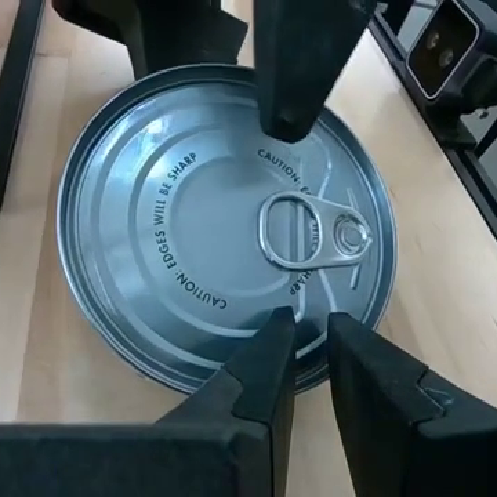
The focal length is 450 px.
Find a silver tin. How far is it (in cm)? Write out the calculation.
Location: (188, 222)
Endpoints: (57, 228), (394, 228)
Apparent size = 394 - 57 = 337 px
Actual size ≈ 8.4 cm
Distance = focal length * actual size / apparent size = 450 * 8.4 / 337 = 11.2 cm
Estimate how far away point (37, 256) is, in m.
0.124
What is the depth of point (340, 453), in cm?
11.3
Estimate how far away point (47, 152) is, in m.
0.146
